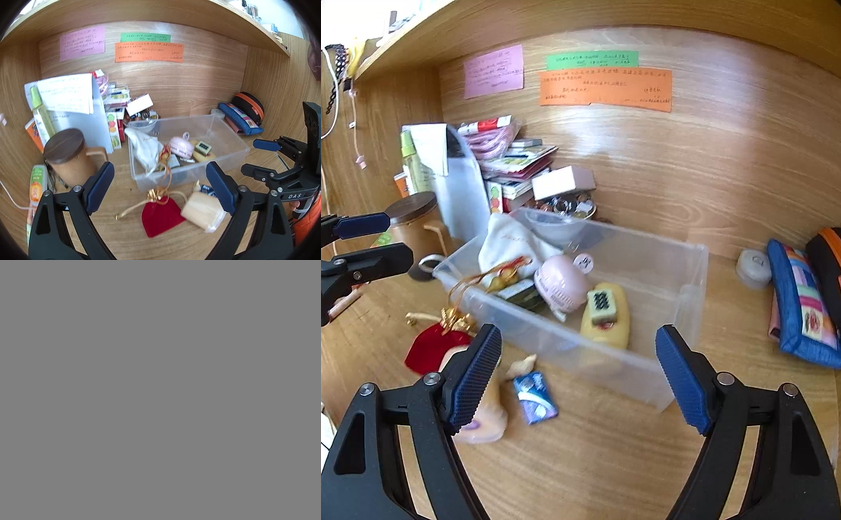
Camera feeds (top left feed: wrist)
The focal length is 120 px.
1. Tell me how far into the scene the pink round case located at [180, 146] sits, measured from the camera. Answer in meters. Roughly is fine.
approx. 0.26 m
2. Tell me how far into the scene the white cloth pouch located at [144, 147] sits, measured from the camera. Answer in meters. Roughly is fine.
approx. 0.24 m
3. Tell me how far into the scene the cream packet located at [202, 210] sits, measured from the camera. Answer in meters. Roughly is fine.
approx. 0.15 m
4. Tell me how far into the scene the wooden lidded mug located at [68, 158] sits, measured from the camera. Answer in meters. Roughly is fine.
approx. 0.15 m
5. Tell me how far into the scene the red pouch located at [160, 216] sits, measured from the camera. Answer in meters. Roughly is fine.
approx. 0.17 m
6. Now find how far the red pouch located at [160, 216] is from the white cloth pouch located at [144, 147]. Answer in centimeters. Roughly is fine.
approx. 13 cm
